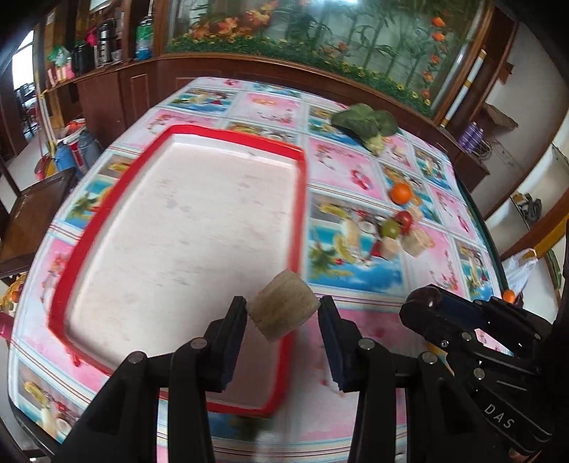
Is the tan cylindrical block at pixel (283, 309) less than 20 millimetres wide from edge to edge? nope
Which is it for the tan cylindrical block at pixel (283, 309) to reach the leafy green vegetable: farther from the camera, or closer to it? farther
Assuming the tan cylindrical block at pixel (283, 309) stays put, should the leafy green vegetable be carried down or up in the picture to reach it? down
